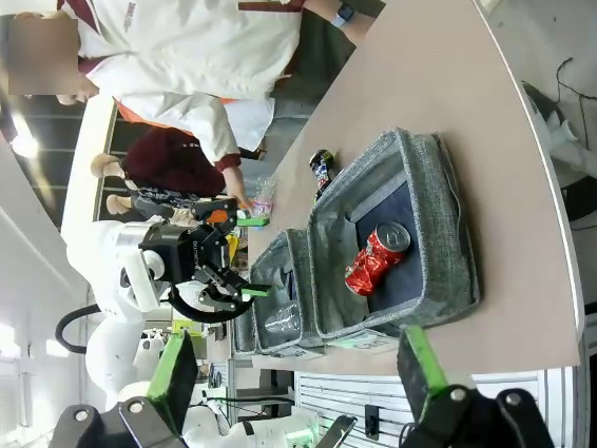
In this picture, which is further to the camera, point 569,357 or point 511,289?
point 511,289

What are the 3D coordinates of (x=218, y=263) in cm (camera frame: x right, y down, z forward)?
(-10.8, 5.3, 50.9)

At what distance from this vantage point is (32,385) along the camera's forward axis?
2776 mm

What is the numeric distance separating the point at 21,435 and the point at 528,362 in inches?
145.75

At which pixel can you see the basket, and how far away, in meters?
(444, 242), 0.386 meters

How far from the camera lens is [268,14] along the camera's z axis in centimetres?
78.3

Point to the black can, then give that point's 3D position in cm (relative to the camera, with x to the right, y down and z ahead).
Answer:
(320, 167), at (4.3, -11.2, 74.8)

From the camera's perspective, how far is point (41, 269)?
3.420m

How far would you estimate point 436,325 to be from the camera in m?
0.454

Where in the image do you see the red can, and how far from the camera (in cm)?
[376, 260], 52.9 cm

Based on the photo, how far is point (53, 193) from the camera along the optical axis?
514.5 cm

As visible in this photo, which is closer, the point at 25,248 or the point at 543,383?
the point at 543,383

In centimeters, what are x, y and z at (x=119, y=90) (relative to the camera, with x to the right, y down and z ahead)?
(-43.9, -33.6, 83.6)

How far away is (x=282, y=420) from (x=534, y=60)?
1.552m

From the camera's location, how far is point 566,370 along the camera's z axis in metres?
0.383

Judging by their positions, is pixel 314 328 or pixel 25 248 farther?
pixel 25 248

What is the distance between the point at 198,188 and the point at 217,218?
180.9 cm

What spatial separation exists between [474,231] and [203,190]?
79.50 inches

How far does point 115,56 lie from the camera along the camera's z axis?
76.7cm

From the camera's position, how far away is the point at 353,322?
1.996ft
